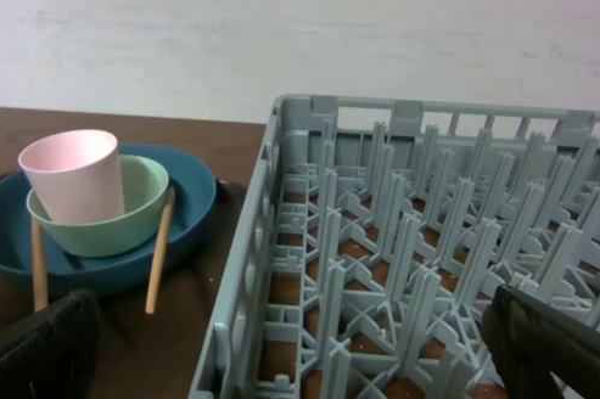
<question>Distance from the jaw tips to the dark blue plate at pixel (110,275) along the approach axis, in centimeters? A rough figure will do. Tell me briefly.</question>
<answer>Something like 15 centimetres.</answer>
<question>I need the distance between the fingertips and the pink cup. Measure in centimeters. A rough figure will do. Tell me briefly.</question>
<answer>My estimate: 32 centimetres.</answer>
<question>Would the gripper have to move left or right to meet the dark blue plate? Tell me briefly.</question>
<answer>The dark blue plate? left.</answer>
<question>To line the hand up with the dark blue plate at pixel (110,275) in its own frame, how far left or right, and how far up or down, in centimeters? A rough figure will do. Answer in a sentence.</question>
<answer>It's 13 centimetres to the left and 11 centimetres down.</answer>
